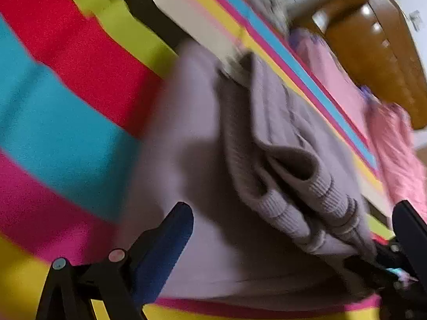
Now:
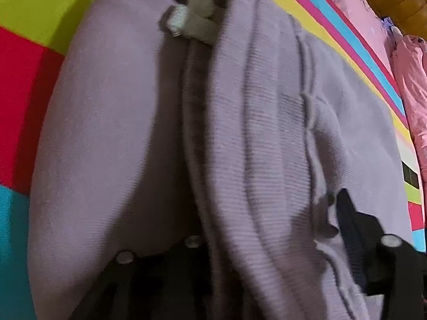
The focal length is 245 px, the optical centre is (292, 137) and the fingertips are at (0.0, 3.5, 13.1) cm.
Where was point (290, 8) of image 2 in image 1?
[280, 74]
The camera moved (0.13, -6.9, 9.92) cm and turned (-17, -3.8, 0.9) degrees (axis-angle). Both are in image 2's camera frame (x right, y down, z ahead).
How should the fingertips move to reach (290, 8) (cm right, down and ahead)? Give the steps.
Match in image 1: (280, 74)
Lens distortion: too large to triangulate
Depth ≈ 27.6 cm
Right of the camera ≈ -0.3 cm
Down from the camera ≈ -16.2 cm
Offset = (right, down, depth) − fingertips = (-0.3, -16.2, 27.6) − (0.0, 3.5, 13.1) = (-0.3, -19.7, 14.5) cm
Between the fingers? no
